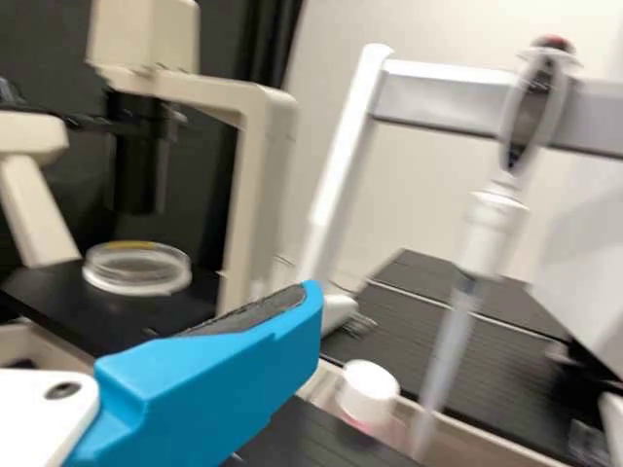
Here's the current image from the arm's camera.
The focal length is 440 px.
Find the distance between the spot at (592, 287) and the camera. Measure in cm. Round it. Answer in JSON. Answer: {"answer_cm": 37}
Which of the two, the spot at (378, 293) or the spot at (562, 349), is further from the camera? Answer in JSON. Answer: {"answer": "spot at (378, 293)"}
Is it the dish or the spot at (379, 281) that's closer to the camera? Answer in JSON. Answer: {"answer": "dish"}
